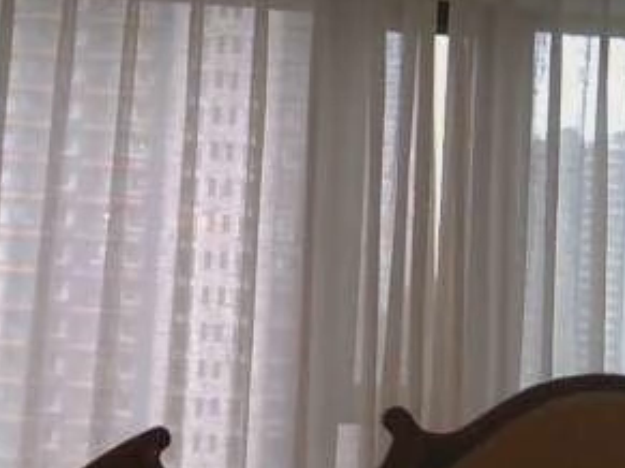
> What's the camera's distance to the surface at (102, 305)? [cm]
248 cm.
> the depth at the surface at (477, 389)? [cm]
265 cm.
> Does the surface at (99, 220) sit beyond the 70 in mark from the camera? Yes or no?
Yes.
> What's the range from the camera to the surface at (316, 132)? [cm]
268 cm.
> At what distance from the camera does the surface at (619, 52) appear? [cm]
291 cm.
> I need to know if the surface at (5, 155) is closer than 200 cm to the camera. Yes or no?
No.
